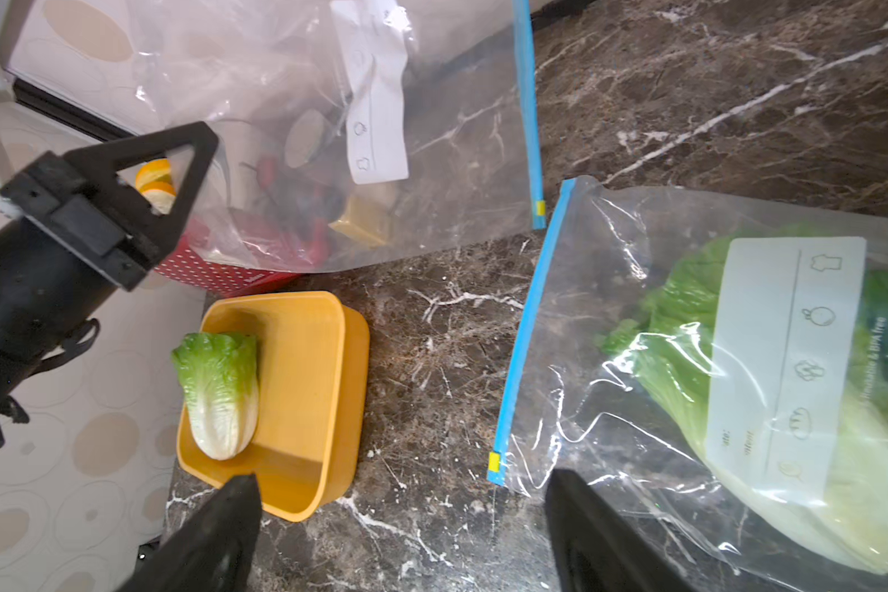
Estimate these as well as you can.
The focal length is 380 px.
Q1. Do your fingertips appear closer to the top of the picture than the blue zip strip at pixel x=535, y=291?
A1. No.

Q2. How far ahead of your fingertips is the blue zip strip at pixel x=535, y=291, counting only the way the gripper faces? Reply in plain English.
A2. To be level with the blue zip strip at pixel x=535, y=291, the gripper must still advance 0.239 m.

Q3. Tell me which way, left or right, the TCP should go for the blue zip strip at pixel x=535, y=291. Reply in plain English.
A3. To line up with the blue zip strip at pixel x=535, y=291, the gripper must shift right.

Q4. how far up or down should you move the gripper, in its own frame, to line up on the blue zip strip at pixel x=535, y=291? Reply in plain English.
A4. For the arm to point straight at the blue zip strip at pixel x=535, y=291, its up/down shift in the gripper's frame is 0.074 m down.

